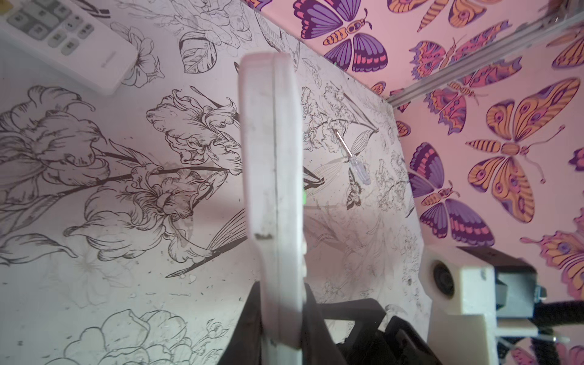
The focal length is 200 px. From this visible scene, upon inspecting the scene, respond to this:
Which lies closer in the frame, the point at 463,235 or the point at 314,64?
the point at 314,64

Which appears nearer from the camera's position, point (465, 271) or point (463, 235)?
point (465, 271)

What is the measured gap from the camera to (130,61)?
0.194 m

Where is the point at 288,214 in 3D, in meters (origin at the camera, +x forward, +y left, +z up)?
(0.061, -0.002, -0.010)

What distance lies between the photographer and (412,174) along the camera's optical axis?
71.6 cm

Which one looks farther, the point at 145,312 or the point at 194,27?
the point at 194,27

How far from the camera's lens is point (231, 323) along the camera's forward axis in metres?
0.217

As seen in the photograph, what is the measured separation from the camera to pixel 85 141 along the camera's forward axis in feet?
0.567

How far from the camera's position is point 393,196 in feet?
1.847

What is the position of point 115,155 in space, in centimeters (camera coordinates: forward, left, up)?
(18.4, 14.7, 1.9)

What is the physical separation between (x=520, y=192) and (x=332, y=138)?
0.536m

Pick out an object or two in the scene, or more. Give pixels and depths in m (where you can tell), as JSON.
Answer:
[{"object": "clear-handled screwdriver", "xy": [352, 160]}, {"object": "white remote control", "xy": [271, 189], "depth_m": 0.059}, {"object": "table", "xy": [94, 284], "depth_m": 0.158}]

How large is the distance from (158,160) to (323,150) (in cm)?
28.1

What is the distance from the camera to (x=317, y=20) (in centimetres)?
43.3

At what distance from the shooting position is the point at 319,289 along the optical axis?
308mm

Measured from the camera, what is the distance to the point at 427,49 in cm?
55.4

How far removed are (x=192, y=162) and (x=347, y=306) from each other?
20.2cm

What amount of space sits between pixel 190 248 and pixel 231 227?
0.048 m
